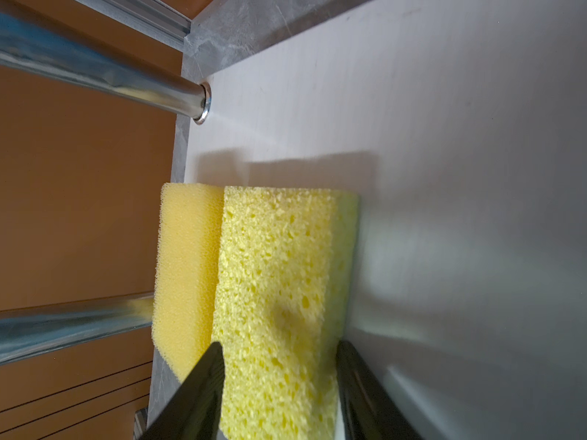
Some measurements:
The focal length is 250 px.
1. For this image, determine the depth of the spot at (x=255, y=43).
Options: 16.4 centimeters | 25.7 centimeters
25.7 centimeters
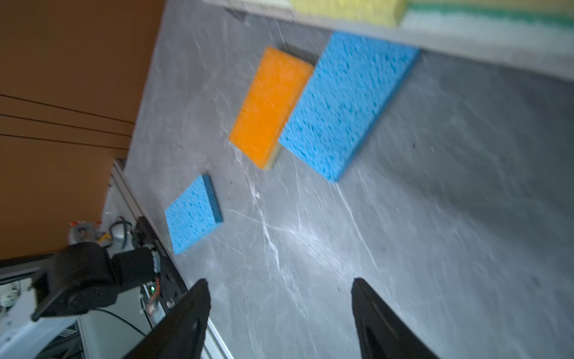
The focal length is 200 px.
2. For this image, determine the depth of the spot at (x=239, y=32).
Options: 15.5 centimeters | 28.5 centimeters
28.5 centimeters
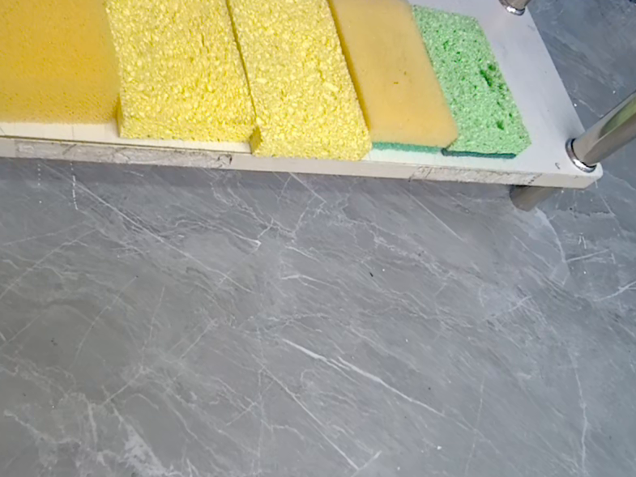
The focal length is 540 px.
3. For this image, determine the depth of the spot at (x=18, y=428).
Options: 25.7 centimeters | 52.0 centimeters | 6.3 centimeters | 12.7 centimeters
25.7 centimeters
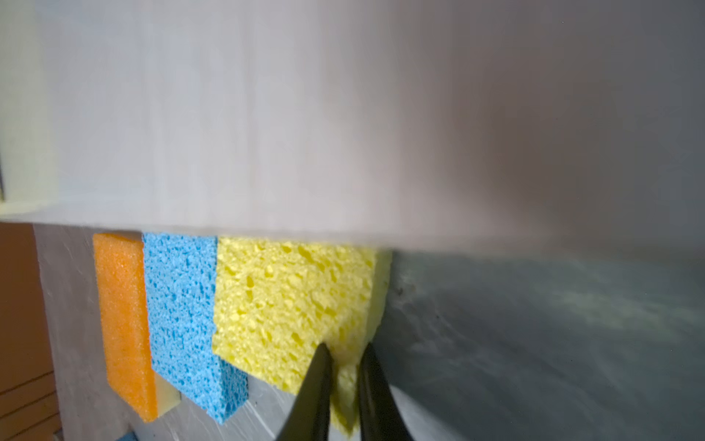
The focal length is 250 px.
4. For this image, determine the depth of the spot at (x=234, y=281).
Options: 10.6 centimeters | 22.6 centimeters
10.6 centimeters
